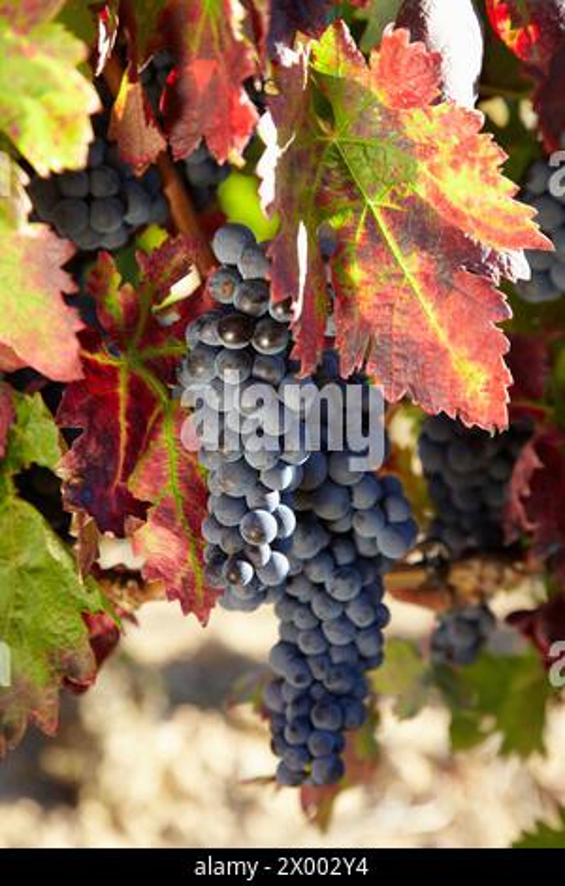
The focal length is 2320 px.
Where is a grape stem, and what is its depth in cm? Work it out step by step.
Location: (170, 185)
Endpoints: (108, 61), (211, 266)
Apparent span = sqrt((211 - 108)^2 + (266 - 61)^2) = 229 px
Actual span: about 10.8 cm
Distance from the camera = focal length * actual span / apparent span = 2320 * 10.8 / 229 = 109.4 cm
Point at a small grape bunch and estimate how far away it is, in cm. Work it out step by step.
Location: (462, 634)
Endpoints: (432, 660), (488, 609)
Apparent span = sqrt((488 - 432)^2 + (660 - 609)^2) = 76 px
Actual span: about 4.3 cm
Distance from the camera = focal length * actual span / apparent span = 2320 * 4.3 / 76 = 131.3 cm
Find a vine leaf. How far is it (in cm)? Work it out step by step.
Location: (394, 223)
Endpoints: (330, 31), (466, 423)
Apparent span = sqrt((466 - 330)^2 + (423 - 31)^2) = 415 px
Actual span: about 16.3 cm
Distance from the camera = focal length * actual span / apparent span = 2320 * 16.3 / 415 = 91.1 cm
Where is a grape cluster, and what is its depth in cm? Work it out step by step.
Location: (334, 607)
Endpoints: (307, 781), (360, 381)
Apparent span = sqrt((360 - 307)^2 + (781 - 381)^2) = 403 px
Actual span: about 18.1 cm
Distance from the camera = focal length * actual span / apparent span = 2320 * 18.1 / 403 = 104.2 cm
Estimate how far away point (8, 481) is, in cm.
102.0
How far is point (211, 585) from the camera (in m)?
0.95
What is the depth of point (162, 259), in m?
0.96
